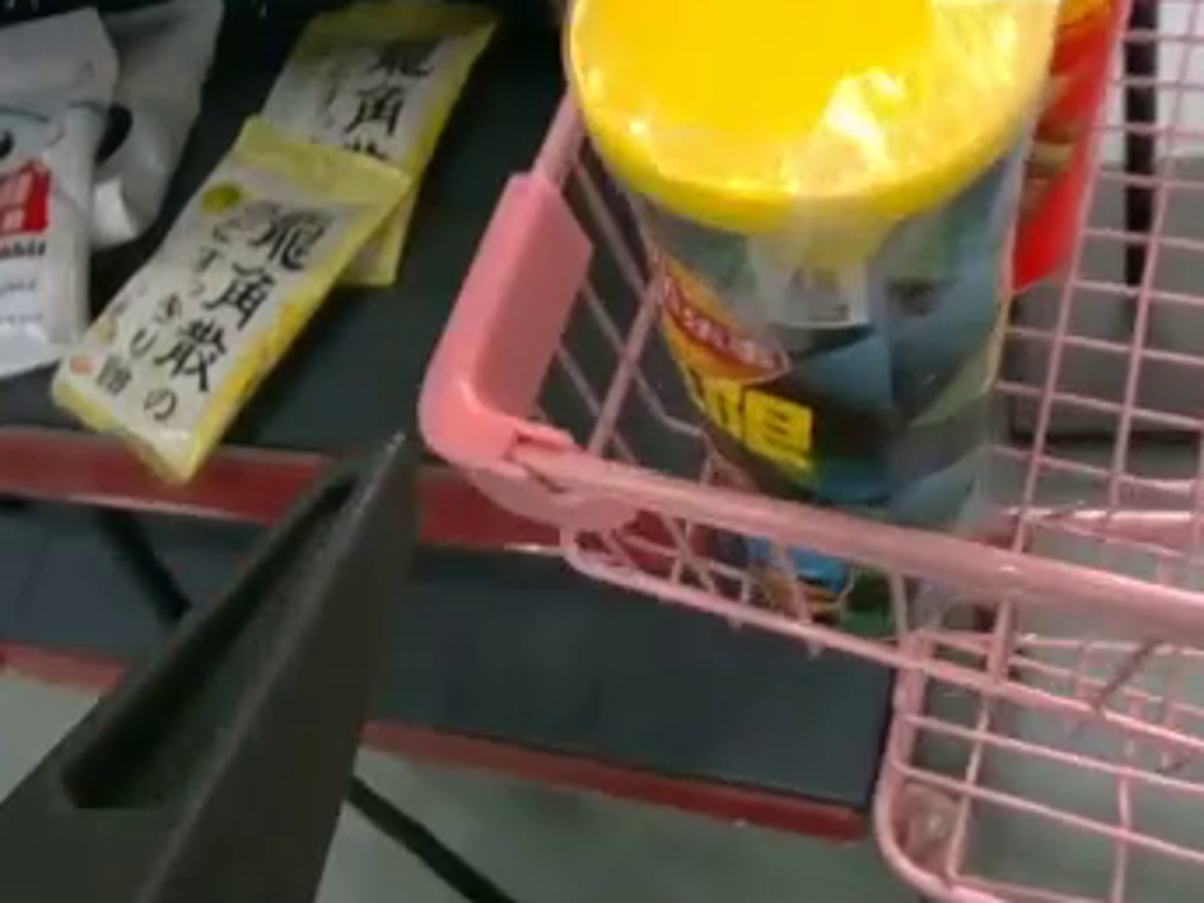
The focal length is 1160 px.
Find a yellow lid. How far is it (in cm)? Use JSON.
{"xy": [813, 22], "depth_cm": 16.3}
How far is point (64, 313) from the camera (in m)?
0.64
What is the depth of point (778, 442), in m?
0.23
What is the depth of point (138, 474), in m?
0.62
